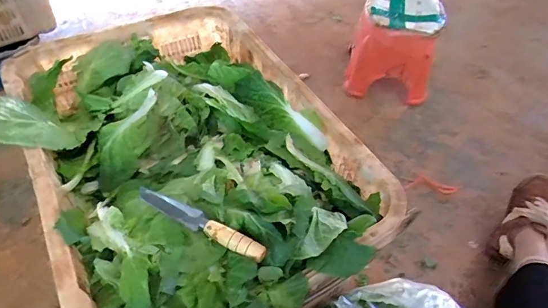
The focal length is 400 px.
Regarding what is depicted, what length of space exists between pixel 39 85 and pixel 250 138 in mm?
410

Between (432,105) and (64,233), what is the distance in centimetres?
110.9

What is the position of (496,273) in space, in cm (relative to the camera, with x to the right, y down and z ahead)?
(48.7, 26.0, 84.8)

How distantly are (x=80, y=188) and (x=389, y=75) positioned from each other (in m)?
0.795

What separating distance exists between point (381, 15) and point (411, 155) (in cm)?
41.4

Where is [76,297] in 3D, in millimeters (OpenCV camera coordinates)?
(-234, 170, 476)

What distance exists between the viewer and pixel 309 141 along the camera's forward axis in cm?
70.5

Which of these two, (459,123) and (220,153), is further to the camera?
(459,123)

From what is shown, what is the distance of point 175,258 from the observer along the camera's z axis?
480mm

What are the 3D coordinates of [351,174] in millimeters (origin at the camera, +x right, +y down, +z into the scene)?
(133, 36, 674)

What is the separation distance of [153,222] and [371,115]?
699 mm

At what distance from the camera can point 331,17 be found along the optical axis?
158.0 centimetres

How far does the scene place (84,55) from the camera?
2.684ft

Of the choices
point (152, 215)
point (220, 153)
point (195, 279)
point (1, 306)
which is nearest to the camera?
point (195, 279)

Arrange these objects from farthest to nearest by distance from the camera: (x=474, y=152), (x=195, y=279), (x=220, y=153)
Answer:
(x=474, y=152), (x=220, y=153), (x=195, y=279)

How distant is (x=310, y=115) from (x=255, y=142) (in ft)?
0.368

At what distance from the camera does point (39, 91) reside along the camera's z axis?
2.449 feet

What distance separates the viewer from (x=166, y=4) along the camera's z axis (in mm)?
1623

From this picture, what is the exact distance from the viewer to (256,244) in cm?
49.9

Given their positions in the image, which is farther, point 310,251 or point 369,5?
point 369,5

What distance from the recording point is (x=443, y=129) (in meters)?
1.125

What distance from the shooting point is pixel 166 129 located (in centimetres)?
65.8

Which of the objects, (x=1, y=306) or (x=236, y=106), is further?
(x=1, y=306)
